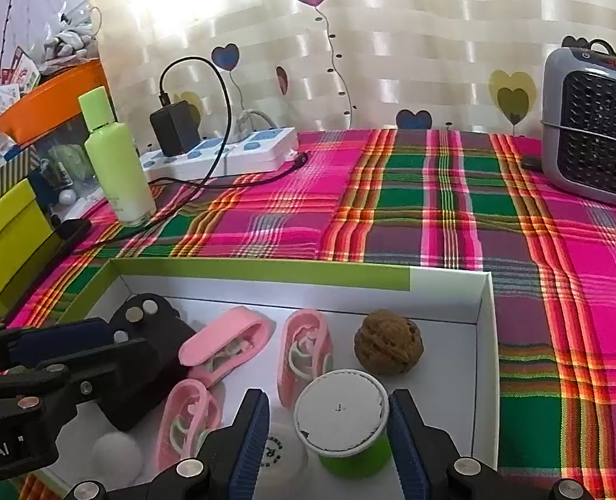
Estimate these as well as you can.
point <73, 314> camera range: 19.6 centimetres
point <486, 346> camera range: 13.2 centimetres
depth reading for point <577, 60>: 19.0 centimetres
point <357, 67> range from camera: 41.9 centimetres
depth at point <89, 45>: 41.8 centimetres
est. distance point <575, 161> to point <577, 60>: 8.7 centimetres
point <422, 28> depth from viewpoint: 36.3 centimetres
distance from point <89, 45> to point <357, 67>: 41.2 centimetres
